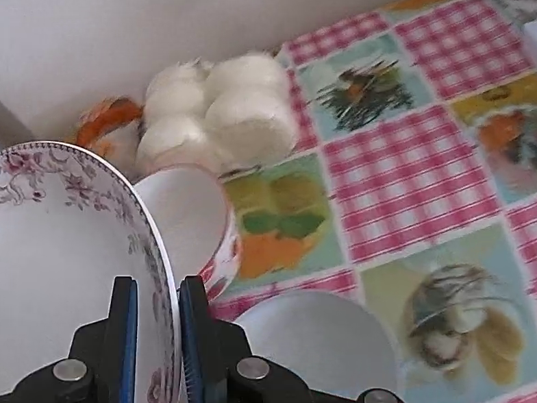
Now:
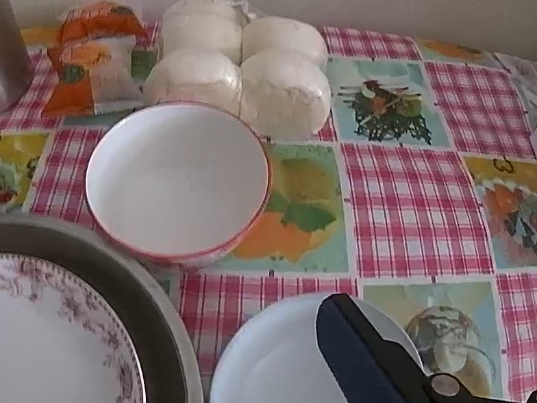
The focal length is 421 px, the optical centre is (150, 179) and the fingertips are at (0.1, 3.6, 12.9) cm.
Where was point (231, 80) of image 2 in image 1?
[196, 135]
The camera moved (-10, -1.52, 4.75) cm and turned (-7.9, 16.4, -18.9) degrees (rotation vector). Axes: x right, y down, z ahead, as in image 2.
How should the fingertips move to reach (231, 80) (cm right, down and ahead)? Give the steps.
Match in image 1: (196, 135)
Lens distortion: small
Without the rotation = (196, 135) rotated by (7.9, -16.4, 18.9) degrees = (98, 73)
Disparity in x = 98 - 231 = -133 px
Pixels from centre = 98 - 150 = -52 px
Depth = (focal length × move right - pixels from centre × move ahead) / disparity = (421 × (-10) - (-52) × 4.75) / (-133) = (-4210 - (-247)) / (-133) = -3963 / (-133) = 29.8 cm
Right of the camera ≈ 5.9 cm
Down from the camera ≈ -7.3 cm
From the fingertips = (right, down, depth) - fingertips = (5.9, -7.3, 29.8) - (0.1, 3.6, 12.9) = (5.8, -10.9, 16.9) cm
Would closing now pinch that exact spot? no
